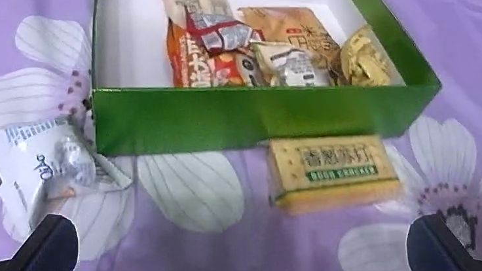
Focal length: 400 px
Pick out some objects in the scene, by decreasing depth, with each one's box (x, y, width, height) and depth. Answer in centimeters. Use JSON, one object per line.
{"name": "gold snack packet", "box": [241, 7, 99, 68], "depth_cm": 36.7}
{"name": "gold snack packet", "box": [340, 26, 55, 61], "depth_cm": 33.3}
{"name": "red snack packet", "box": [186, 9, 72, 46], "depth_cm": 32.6}
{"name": "gold snack packet", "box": [269, 136, 134, 79], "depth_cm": 28.0}

